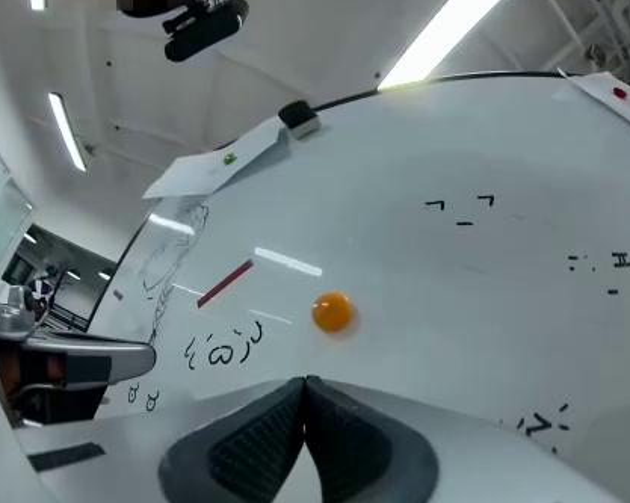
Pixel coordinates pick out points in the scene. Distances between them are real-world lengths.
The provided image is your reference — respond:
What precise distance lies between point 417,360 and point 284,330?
10.2 cm

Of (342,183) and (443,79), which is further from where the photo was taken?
(443,79)

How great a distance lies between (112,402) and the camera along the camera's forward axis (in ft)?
0.668

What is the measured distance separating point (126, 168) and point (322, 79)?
3663mm

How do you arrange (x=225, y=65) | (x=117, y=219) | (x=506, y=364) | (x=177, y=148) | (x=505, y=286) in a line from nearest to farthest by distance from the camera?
(x=506, y=364) < (x=505, y=286) < (x=225, y=65) < (x=177, y=148) < (x=117, y=219)

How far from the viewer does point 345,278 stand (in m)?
0.183

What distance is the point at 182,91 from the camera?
2.247 m

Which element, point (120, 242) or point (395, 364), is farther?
point (120, 242)

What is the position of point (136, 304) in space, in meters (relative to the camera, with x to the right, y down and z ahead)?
(-0.281, 0.081, 0.298)

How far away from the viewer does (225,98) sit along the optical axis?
2.339 metres

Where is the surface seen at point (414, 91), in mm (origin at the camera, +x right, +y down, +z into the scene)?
(175, -282, 341)

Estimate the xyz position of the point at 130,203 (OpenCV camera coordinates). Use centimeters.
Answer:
(-353.1, -97.6, 363.6)

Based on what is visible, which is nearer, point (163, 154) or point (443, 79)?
point (443, 79)

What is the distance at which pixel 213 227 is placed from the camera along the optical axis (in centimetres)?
31.7

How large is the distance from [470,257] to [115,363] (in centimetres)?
27.0

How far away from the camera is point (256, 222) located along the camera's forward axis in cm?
27.9

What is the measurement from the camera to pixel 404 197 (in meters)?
0.209

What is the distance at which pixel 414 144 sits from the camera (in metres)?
0.252

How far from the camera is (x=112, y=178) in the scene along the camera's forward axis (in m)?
3.269

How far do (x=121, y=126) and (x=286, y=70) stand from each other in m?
2.746

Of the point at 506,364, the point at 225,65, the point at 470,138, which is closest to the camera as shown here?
the point at 506,364

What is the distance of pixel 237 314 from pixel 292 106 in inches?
15.42

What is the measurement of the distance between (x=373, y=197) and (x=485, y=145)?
5.63 inches
